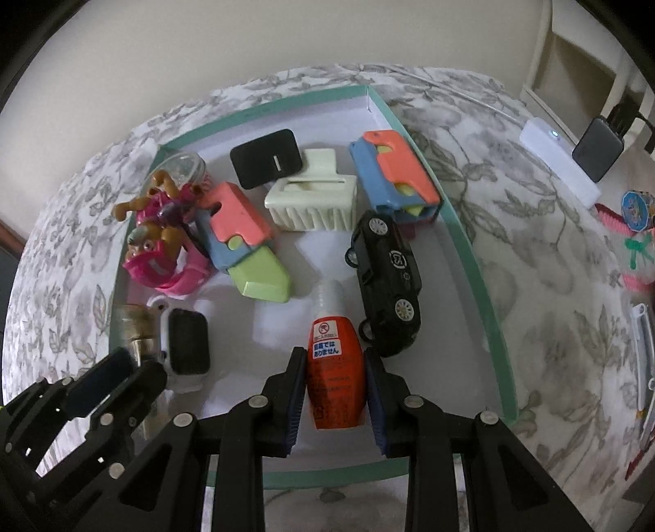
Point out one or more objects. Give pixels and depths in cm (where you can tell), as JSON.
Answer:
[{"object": "white power strip", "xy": [561, 163]}, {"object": "tray", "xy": [480, 287], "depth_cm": 11.1}, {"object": "orange glue bottle", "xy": [335, 368], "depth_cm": 10.2}, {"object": "black toy car", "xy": [386, 282], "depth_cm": 11.1}, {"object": "lighter", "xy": [136, 327], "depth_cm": 10.0}]

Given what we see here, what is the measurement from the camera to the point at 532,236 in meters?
0.145

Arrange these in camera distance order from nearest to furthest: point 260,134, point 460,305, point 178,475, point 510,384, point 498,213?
point 178,475, point 510,384, point 460,305, point 498,213, point 260,134

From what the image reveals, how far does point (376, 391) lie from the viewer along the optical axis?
3.48 inches

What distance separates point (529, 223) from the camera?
0.149 m

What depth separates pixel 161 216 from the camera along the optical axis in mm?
128

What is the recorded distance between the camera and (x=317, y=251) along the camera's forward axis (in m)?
0.154

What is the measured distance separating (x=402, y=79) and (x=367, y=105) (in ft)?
0.377

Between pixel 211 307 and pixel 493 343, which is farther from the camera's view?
pixel 211 307

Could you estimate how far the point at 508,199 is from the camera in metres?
0.159

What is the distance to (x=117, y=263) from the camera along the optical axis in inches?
7.14

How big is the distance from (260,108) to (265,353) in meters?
0.223

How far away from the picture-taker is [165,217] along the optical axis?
0.130m

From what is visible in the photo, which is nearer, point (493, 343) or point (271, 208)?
point (493, 343)

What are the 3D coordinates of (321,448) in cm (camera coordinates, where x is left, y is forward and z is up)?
(0.6, 11.4, -8.4)

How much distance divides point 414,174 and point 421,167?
12 mm

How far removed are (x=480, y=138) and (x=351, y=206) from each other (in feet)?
0.599

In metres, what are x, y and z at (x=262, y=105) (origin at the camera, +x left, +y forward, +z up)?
(0.068, 0.191, 0.178)
